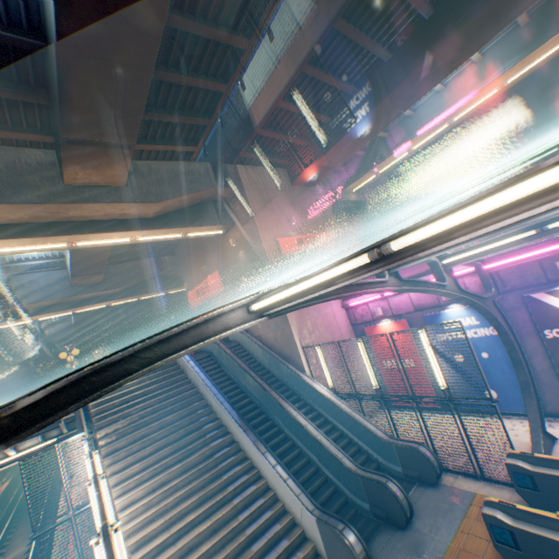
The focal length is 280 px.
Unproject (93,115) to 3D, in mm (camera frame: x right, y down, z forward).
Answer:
(-5431, -4770, 8141)

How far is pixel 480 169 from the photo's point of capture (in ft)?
91.7

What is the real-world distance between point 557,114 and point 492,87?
608 inches

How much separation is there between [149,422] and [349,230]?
782 inches

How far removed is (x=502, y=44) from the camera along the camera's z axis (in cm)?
1273

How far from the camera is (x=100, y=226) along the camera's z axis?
1203cm

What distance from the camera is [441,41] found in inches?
393

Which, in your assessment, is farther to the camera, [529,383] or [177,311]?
[177,311]

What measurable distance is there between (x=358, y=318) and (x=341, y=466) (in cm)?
809

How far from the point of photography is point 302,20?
403 inches

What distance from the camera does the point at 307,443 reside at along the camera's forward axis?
34.1ft

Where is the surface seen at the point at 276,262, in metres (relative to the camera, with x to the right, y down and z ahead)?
(-0.16, -0.89, 14.60)

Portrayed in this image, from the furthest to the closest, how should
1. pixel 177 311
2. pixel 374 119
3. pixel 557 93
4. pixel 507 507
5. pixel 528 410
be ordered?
pixel 177 311, pixel 557 93, pixel 374 119, pixel 528 410, pixel 507 507

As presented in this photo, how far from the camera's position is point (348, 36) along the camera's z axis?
32.9 ft

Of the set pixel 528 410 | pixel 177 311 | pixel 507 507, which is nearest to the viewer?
pixel 507 507

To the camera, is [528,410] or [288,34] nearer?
[528,410]

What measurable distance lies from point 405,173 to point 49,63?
109 feet

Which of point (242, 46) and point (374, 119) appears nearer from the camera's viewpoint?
point (242, 46)

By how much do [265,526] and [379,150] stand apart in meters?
19.6

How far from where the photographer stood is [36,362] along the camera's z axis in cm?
5462

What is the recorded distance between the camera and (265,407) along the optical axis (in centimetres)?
1229

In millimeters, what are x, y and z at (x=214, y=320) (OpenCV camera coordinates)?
(-887, 554, 3811)

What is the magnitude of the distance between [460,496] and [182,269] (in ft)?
72.8
